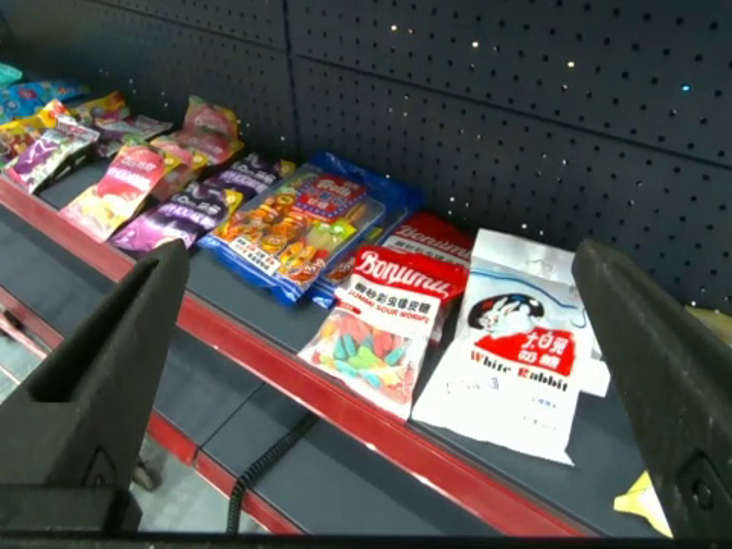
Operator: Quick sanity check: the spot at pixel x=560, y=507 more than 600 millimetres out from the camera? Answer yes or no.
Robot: No
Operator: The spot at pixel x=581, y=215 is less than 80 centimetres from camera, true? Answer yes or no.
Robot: Yes
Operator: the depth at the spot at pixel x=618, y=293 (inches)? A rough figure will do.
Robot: Looks like 4 inches.
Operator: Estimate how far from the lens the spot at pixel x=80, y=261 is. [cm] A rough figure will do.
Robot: The camera is 116 centimetres from the spot at pixel x=80, y=261.
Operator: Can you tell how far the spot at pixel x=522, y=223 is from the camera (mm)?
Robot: 620 millimetres or so.
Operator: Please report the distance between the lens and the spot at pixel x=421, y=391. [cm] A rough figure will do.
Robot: It's about 48 centimetres away.
